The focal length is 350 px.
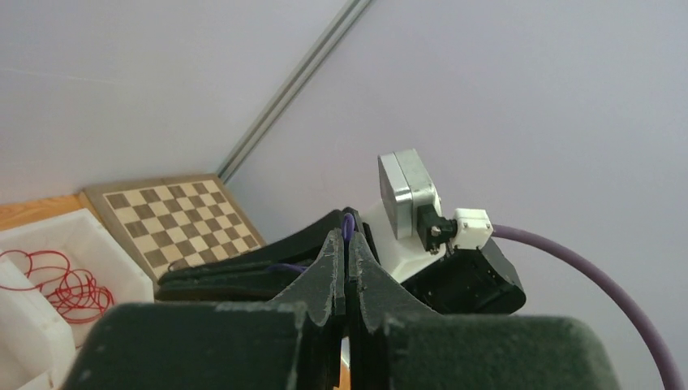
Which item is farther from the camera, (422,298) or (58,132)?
(58,132)

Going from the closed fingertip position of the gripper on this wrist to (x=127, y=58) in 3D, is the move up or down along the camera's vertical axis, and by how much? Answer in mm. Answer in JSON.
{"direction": "up", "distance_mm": 196}

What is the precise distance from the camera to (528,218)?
640 mm

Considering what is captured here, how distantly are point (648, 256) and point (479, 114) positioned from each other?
0.368 meters

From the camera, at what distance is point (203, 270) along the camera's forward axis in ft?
0.703

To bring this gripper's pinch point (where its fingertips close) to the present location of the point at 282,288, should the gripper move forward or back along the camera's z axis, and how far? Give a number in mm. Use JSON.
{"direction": "forward", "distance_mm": 57}

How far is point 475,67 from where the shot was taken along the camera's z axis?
2.053 feet

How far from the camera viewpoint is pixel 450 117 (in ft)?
2.160

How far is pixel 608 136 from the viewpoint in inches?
22.52

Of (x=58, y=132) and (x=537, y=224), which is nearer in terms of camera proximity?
(x=58, y=132)

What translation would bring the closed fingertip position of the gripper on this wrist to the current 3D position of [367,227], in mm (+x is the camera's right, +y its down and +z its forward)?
(13, 2, 86)

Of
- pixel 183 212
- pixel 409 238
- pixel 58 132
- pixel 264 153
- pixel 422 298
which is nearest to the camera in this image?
pixel 409 238

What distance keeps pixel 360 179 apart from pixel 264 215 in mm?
271

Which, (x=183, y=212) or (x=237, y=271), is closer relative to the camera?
(x=237, y=271)

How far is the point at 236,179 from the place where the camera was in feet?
2.859

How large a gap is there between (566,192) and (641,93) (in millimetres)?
185

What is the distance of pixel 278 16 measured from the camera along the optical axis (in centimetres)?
57.1

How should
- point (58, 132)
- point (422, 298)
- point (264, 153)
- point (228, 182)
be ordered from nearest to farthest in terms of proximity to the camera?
point (422, 298), point (58, 132), point (264, 153), point (228, 182)

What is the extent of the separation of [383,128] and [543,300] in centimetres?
45.1

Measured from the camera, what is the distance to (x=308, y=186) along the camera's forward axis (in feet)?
2.620

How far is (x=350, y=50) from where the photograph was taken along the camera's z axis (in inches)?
27.69

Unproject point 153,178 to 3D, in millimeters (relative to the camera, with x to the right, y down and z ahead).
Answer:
(-385, -39, 683)

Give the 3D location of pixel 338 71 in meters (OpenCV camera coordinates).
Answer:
(-0.024, -0.261, 0.721)

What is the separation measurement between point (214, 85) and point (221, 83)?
1.2cm

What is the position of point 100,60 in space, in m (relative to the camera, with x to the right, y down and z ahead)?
(-0.303, -0.167, 0.420)

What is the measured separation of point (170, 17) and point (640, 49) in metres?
0.685

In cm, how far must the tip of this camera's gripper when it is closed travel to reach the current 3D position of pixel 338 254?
3.7
